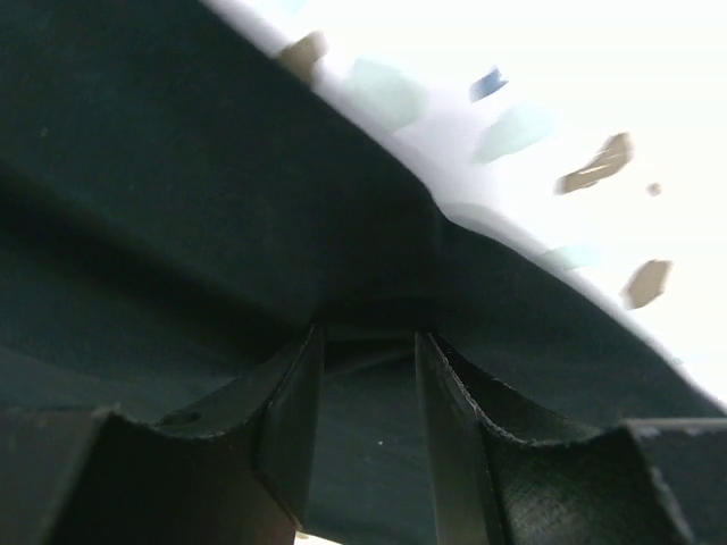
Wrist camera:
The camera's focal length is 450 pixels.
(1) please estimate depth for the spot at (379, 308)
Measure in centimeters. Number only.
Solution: 13.5
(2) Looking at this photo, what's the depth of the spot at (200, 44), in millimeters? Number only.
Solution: 91
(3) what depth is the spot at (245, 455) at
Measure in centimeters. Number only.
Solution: 6.2
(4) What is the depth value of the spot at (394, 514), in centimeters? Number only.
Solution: 23.1
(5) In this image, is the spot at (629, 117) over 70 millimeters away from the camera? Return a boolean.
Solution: True
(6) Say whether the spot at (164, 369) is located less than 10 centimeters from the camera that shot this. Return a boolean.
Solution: False
